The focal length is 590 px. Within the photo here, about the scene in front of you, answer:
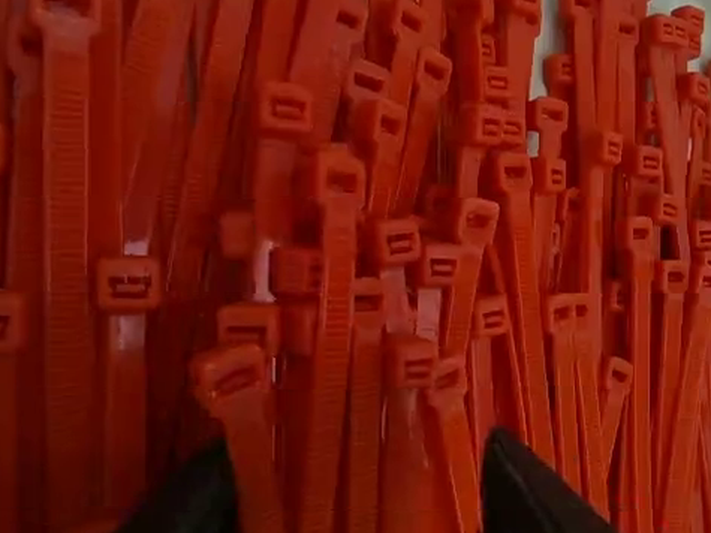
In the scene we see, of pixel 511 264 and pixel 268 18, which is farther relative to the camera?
pixel 511 264

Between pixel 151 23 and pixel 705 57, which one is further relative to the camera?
pixel 705 57

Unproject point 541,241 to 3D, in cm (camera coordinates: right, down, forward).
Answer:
(4.4, -0.6, 13.7)

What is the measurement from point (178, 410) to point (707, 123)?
0.18 m

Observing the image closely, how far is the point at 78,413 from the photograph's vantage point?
0.09m

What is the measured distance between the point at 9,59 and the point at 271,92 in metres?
0.04

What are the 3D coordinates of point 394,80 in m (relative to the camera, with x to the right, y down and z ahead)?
(0.008, -0.037, 0.116)

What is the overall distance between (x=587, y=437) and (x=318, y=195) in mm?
89

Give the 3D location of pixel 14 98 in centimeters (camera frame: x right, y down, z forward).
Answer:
(-5.0, -2.5, 8.5)

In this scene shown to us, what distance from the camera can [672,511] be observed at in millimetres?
155

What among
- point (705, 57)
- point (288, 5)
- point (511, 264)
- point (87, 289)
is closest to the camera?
point (87, 289)

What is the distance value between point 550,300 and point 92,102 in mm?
99

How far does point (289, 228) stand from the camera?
10.1cm

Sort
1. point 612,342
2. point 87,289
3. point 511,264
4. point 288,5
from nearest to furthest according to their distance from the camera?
point 87,289 < point 288,5 < point 511,264 < point 612,342

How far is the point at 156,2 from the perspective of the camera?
9.4 centimetres

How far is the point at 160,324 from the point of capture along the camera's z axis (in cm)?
9.3

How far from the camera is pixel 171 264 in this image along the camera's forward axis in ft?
0.31

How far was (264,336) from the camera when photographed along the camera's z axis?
9.2 centimetres

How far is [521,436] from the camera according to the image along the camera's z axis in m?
0.13

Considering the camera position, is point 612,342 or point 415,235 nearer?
point 415,235

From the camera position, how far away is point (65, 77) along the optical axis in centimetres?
8.4

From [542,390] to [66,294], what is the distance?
0.10 meters
